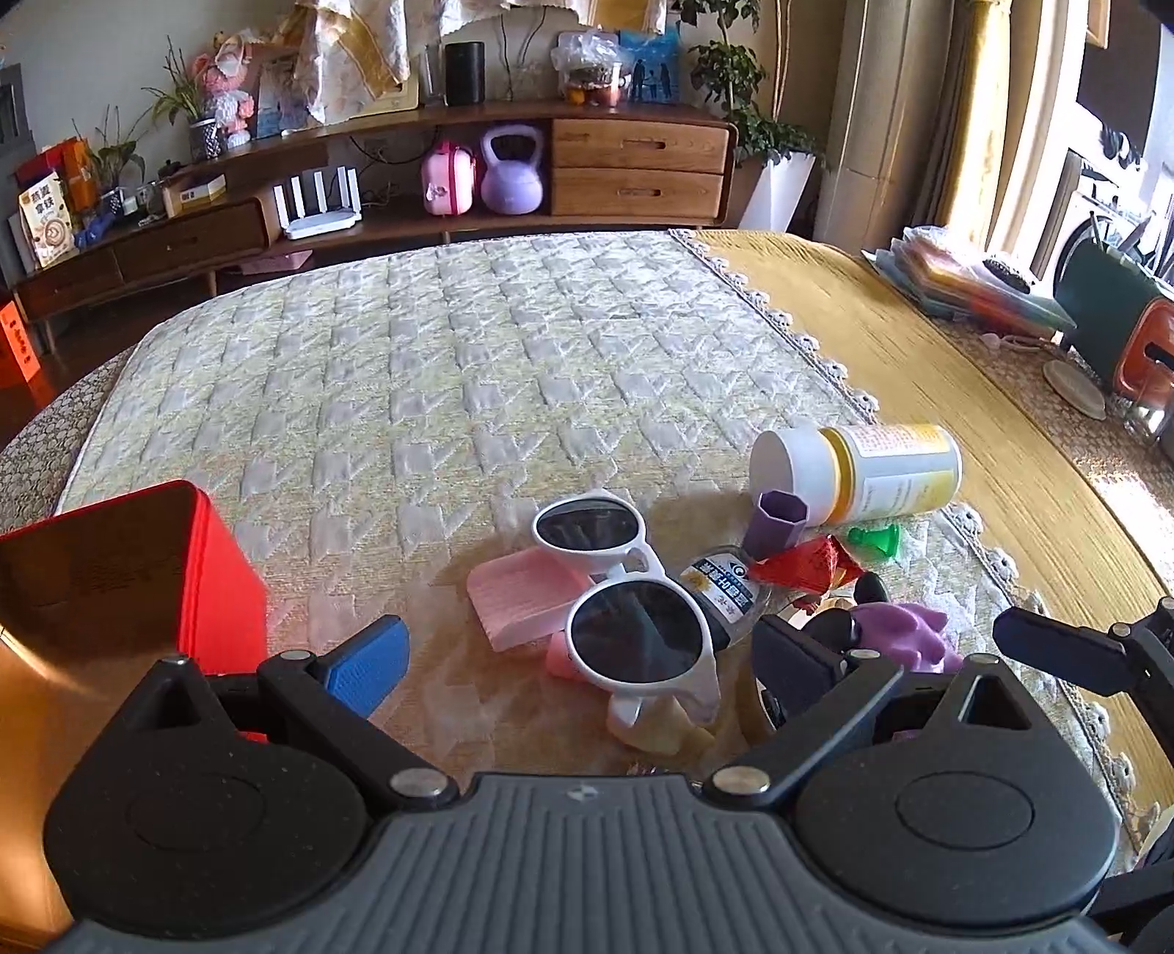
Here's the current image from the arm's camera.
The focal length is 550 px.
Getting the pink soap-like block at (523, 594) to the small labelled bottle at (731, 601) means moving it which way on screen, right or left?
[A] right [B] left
A
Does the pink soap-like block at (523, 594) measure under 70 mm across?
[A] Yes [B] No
A
